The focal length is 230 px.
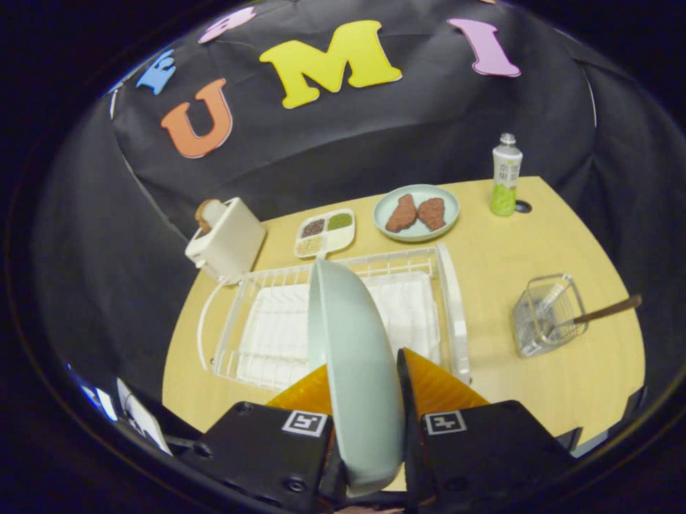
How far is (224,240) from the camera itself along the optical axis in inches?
20.61

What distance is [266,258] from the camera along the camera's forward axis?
2.194 ft

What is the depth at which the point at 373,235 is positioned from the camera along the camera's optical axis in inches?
21.87

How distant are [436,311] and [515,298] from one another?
144mm

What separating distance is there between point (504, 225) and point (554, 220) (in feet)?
0.47

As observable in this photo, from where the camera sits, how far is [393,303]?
0.39 meters

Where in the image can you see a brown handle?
[606, 310]

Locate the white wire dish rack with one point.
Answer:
(449, 299)

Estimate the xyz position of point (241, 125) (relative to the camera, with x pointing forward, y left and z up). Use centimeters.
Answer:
(56.9, 35.4, 48.3)

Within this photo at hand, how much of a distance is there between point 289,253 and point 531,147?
2.933 feet

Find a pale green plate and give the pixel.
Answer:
(352, 357)

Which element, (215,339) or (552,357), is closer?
(552,357)

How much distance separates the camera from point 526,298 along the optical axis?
22.9 cm

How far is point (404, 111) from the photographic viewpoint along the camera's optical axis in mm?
519

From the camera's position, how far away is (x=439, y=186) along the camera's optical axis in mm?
616

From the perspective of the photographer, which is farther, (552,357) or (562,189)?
(562,189)

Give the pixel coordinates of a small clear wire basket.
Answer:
(549, 314)

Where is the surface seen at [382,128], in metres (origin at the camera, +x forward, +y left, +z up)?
(0.573, -0.099, 0.439)

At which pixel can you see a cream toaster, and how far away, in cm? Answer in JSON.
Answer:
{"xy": [227, 239], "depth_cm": 53.7}

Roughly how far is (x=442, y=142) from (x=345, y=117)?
1.013ft

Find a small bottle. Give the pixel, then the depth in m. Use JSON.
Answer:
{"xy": [506, 175], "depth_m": 0.349}

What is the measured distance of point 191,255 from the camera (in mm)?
507

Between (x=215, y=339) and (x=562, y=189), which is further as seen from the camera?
(x=562, y=189)
